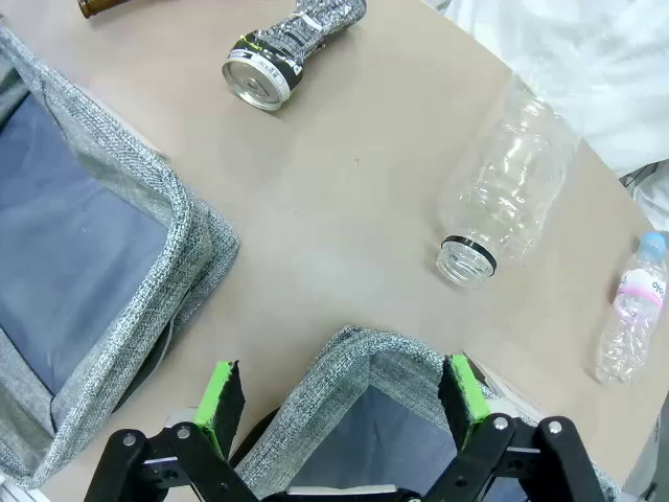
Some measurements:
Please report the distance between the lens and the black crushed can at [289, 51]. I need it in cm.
around 24.6 centimetres
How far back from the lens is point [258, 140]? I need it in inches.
around 10.9 inches
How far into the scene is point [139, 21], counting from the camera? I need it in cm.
around 27.9 centimetres
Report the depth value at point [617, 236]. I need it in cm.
around 32.4 centimetres
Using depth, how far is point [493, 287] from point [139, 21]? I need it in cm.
around 40.6 centimetres
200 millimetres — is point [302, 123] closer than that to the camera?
no
